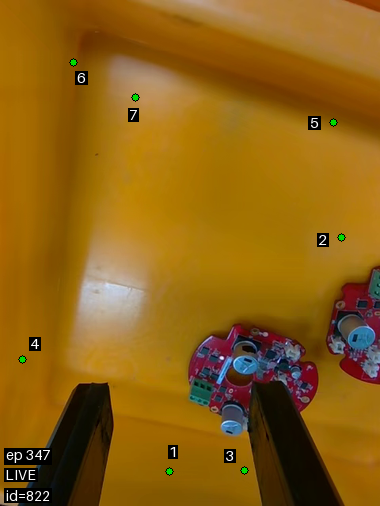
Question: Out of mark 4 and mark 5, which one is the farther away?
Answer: That would be mark 4.

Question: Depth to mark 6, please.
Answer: Somewhere near 0.141 m.

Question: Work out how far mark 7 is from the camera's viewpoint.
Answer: Estimated at 0.152 m.

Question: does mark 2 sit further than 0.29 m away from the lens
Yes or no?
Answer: No.

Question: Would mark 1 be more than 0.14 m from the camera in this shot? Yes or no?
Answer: Yes.

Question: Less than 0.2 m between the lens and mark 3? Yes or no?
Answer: No.

